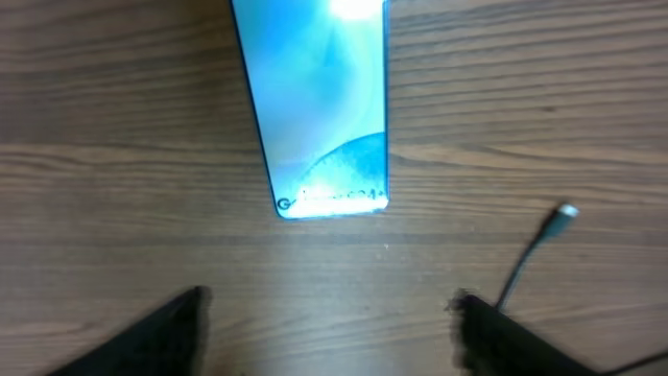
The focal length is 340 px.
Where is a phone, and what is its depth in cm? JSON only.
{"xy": [311, 41], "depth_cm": 16.5}
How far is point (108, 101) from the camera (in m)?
0.186
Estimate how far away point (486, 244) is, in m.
0.262
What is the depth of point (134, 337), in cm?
6.6
